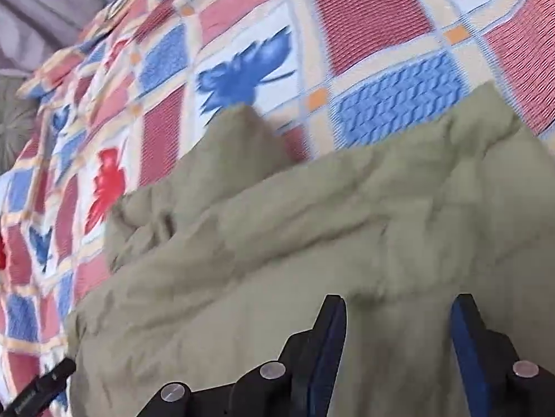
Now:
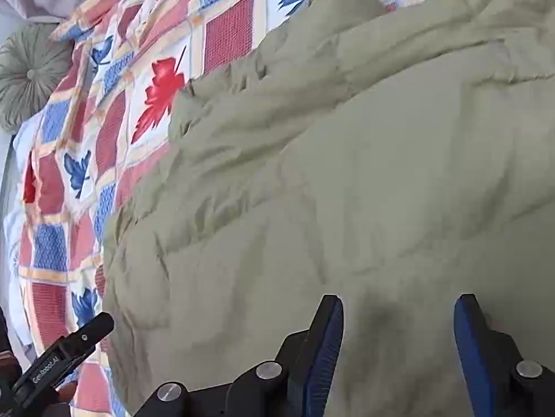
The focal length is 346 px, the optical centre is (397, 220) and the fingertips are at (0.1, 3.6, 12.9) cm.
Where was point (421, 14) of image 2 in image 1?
[303, 178]
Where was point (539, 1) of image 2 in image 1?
[440, 159]
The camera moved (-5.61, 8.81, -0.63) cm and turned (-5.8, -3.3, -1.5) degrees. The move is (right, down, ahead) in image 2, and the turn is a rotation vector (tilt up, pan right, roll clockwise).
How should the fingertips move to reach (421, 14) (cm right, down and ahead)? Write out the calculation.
Same point in image 1: (303, 178)
Lens distortion: too large to triangulate
Estimated depth ≈ 18.3 cm
Right of the camera ≈ 1.5 cm
Down from the camera ≈ -12.6 cm
Offset = (right, down, depth) - fingertips = (1.5, -12.6, 18.3) - (0.1, 3.6, 12.9) = (1.4, -16.2, 5.4) cm
Between the fingers? no
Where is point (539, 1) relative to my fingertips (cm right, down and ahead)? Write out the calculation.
Same point in image 1: (440, 159)
Lens distortion: too large to triangulate
Estimated depth ≈ 17.9 cm
Right of the camera ≈ 9.4 cm
Down from the camera ≈ -14.4 cm
Offset = (right, down, depth) - fingertips = (9.4, -14.4, 17.9) - (0.1, 3.6, 12.9) = (9.3, -18.0, 5.0) cm
Between the fingers? no
